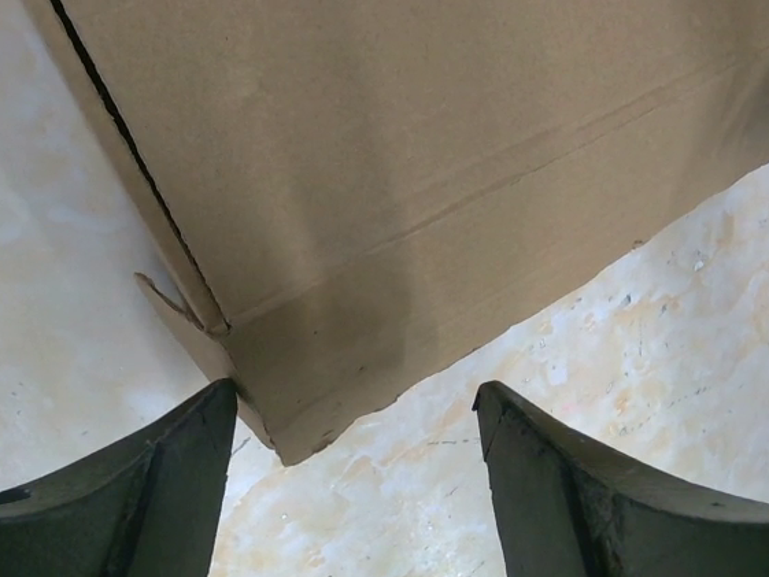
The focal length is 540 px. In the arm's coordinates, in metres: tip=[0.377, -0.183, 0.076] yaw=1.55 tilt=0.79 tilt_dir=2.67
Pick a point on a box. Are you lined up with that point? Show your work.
Box: at (370, 181)
Going straight down, the gripper lands at: (351, 386)
Offset right in the image ~ -0.001 m
Offset up in the image ~ 0.057 m
Image right, in the arm's axes = (cos(yaw), sin(yaw)) = (cos(1.55), sin(1.55)) = (0.021, 1.000)
Image up, in the arm's axes = (-sin(yaw), cos(yaw)) = (-1.000, 0.021)
Move = offset right * image right + offset up * image up = -0.001 * (0.021, 1.000) + 0.057 * (-1.000, 0.021) = (-0.057, 0.000) m
Goal = tip + move = (0.377, -0.183) + (-0.057, 0.000) = (0.320, -0.183) m
Length of the move = sqrt((-0.057)**2 + 0.000**2) = 0.057 m
Lined up (within 0.02 m)? 0.057 >= 0.02, so no
